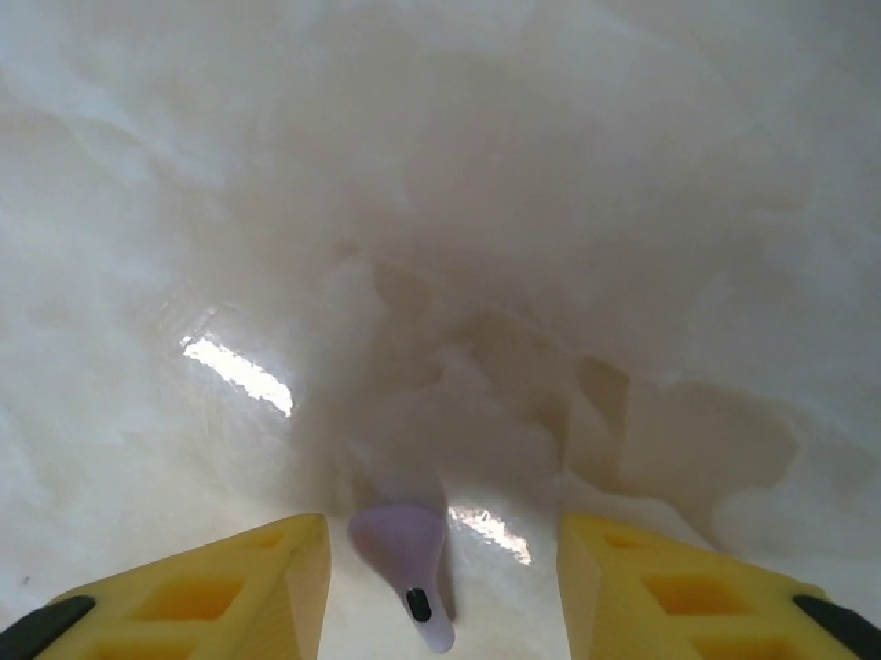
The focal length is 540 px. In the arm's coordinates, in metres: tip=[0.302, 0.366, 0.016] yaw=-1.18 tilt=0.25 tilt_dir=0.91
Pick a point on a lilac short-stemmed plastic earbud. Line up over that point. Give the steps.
Lilac short-stemmed plastic earbud: at (395, 536)
Where the gripper would land: (444, 540)
Error right in the picture ~ -0.008 m
Error up in the picture ~ 0.001 m
Picture right, in the arm's axes = (cos(yaw), sin(yaw)) = (cos(-1.18), sin(-1.18)) = (0.381, -0.925)
Picture up, in the arm's axes = (-sin(yaw), cos(yaw)) = (0.925, 0.381)
Move = error right * picture right + error up * picture up = -0.008 * (0.381, -0.925) + 0.001 * (0.925, 0.381) = (-0.002, 0.008) m
New position = tip + move = (0.302, 0.366) + (-0.002, 0.008) = (0.300, 0.374) m
Distance to move = sqrt((-0.002)**2 + 0.008**2) = 0.008 m
Lined up before the move (within 0.02 m)? 0.008 < 0.02, so yes
